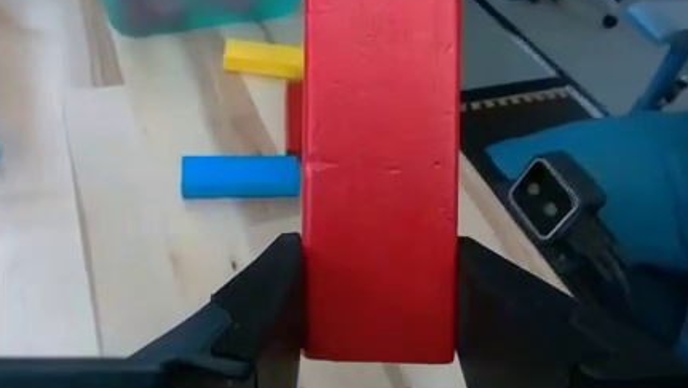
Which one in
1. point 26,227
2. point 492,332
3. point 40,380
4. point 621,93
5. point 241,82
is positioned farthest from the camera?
point 621,93

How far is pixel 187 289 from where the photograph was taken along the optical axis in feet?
0.932

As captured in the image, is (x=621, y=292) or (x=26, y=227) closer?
(x=26, y=227)

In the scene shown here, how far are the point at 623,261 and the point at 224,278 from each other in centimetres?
24.0

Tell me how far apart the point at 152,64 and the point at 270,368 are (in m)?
0.382

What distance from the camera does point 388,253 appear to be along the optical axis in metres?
0.097

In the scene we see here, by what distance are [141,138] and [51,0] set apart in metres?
0.188

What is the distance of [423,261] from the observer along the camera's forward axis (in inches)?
3.82

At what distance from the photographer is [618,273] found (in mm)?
320

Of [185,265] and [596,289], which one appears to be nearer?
[185,265]

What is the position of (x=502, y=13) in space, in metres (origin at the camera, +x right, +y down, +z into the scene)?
(0.721, -0.826, 2.338)

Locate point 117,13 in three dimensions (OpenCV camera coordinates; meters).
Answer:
(-0.181, -0.144, 0.399)

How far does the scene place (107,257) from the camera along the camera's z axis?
0.938 feet

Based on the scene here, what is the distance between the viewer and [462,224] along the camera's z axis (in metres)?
0.357

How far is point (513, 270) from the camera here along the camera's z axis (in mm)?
87

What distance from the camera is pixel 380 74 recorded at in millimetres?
94

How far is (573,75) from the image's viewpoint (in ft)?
6.857

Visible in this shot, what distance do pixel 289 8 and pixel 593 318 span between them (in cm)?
45.7

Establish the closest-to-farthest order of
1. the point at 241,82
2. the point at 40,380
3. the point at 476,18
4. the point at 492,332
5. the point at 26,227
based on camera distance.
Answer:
the point at 40,380
the point at 492,332
the point at 26,227
the point at 241,82
the point at 476,18

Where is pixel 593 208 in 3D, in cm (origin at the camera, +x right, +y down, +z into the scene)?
(15.3, 0.9, 32.2)

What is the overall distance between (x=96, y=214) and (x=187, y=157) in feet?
0.208

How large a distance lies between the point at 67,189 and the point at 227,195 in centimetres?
9.6
